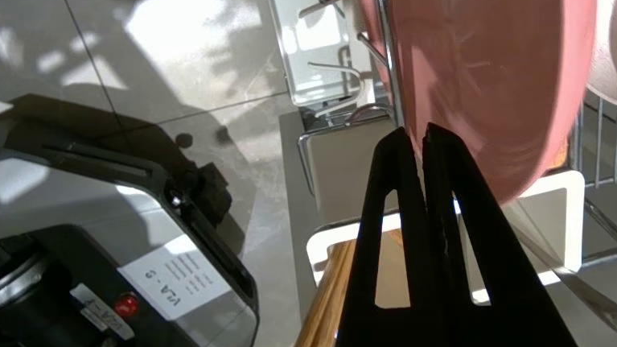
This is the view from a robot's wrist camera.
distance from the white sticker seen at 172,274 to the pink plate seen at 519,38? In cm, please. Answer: 58.9 centimetres.
